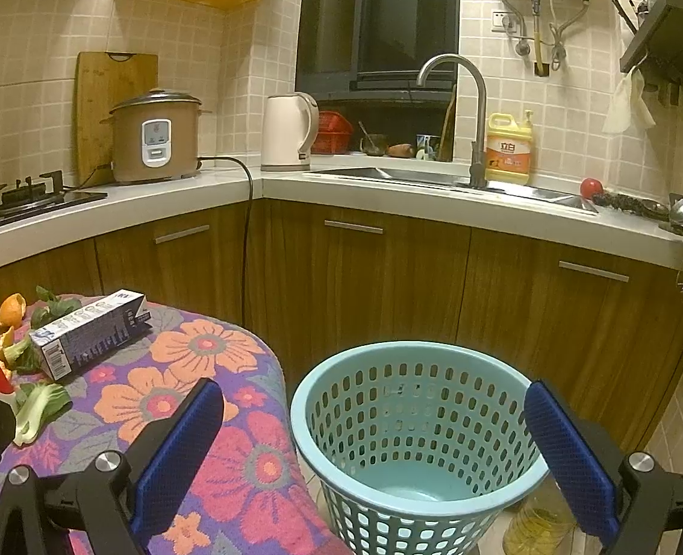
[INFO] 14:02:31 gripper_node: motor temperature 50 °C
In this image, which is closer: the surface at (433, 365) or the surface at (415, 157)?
The surface at (433, 365).
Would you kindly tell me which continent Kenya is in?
Kenya is in Africa.
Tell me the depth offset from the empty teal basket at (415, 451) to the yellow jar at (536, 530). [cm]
Approximately 9.0 cm.
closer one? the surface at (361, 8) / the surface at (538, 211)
The surface at (538, 211) sits closer.
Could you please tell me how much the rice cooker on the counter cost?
Sorry, the photo can't show its price.
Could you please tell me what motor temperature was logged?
50 °C
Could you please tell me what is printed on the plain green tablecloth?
It isn't plain green; it's purple with colourful flowers.
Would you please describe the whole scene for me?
This is a kitchen with tiled walls, wooden cabinets and a pale countertop that holds several appliances and a sink. In the foreground there is a table with a floral cloth and some food scraps on it, next to a large plastic basket. Dark gripper fingers with blue pads reach in from both sides.
